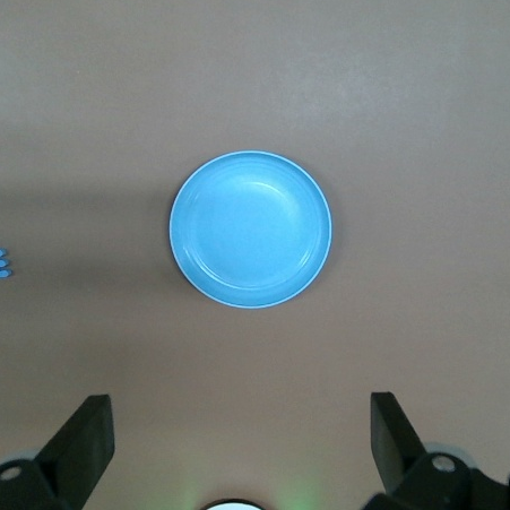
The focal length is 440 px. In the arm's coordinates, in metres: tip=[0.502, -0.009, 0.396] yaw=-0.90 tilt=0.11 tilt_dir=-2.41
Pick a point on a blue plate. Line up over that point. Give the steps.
Blue plate: at (252, 228)
Where the gripper would land: (257, 216)
Gap right in the image ≈ -0.006 m
Gap up in the image ≈ -0.016 m
Image right, in the arm's axes = (cos(yaw), sin(yaw)) = (cos(-0.90), sin(-0.90)) = (0.622, -0.783)
Image up, in the arm's axes = (-sin(yaw), cos(yaw)) = (0.783, 0.622)
Move = gap right × image right + gap up × image up = -0.006 × (0.622, -0.783) + (-0.016) × (0.783, 0.622) = (-0.016, -0.005) m
Target = tip + move = (0.502, -0.009) + (-0.016, -0.005) = (0.486, -0.014) m
Distance to move = √((-0.016)² + (-0.005)²) = 0.017 m
Lined up already (within 0.02 m)? 0.017 < 0.02, so yes
